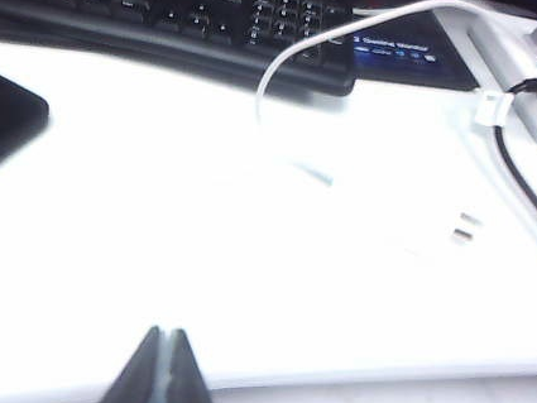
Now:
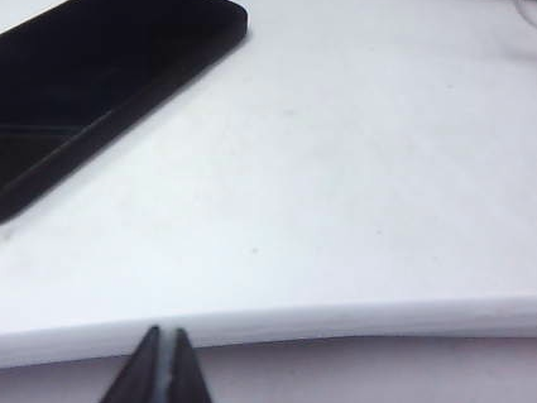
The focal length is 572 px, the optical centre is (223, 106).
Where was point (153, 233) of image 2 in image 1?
out of view
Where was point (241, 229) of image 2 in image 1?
[11, 315]
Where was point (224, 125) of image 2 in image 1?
[12, 215]
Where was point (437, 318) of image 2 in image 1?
hidden
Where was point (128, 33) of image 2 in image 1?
out of view
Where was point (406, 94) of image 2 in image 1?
[171, 188]
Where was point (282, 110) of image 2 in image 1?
[66, 201]
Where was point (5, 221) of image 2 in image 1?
out of view
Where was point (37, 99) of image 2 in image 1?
out of view
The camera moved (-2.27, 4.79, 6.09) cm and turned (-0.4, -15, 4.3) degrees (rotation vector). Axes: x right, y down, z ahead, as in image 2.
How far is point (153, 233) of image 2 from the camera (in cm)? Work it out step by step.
In image 1: out of view, so can't triangulate
Estimated depth ≈ 19.2 cm
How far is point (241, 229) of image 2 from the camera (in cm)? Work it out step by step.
In image 1: (11, 315)
Lens distortion: small
With the camera's turn undone = (11, 315) rotated by (0.4, 15, -4.3) degrees = (185, 308)
Parallax in y = 308 - 229 = 79 px
Pixels from centre = 308 - 106 = 202 px
Depth = (focal length × move down - pixels from centre × move ahead) / parallax = (572 × 4.79 - 202 × 6.09) / 79 = (2739.88 - 1230.18) / 79 = 1509.7 / 79 = 19.1 cm
